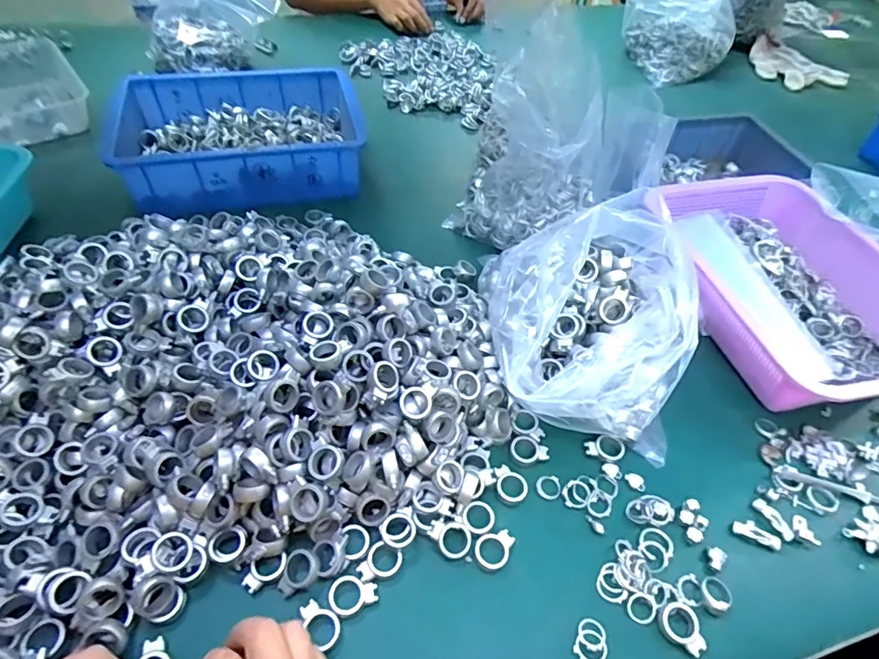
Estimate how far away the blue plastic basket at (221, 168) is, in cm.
69.3
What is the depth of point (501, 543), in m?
0.394
